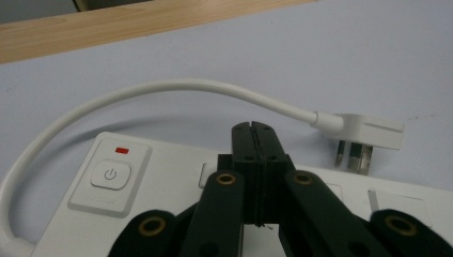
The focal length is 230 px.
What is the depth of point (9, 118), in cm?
16.0
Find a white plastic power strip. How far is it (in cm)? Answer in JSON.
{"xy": [140, 175], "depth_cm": 11.7}
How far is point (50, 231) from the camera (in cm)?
10.1
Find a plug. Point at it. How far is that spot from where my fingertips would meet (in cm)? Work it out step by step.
Where the fingertips would meet: at (246, 144), depth ≈ 11.4 cm
Plug: at (370, 132), depth ≈ 13.2 cm
Forward = object depth − fingertip depth = 13.2 − 11.4 = 1.8 cm
Right of the fingertips ≈ 7.3 cm
Down from the fingertips ≈ -0.5 cm
Straight-line distance = √(forward² + right² + down²) = √(1.8² + 7.3² + (-0.5)²) = 7.5 cm
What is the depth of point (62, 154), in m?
0.148
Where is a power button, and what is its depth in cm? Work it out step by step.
Location: (110, 175)
Edges: (93, 171), (128, 178)
Size in the image = √((128 − 93)² + (178 − 171)²) = 36 px
Actual size ≈ 1.8 cm
Depth = focal length × actual size ÷ size in the image = 230 × 1.8 ÷ 36 = 11.5 cm
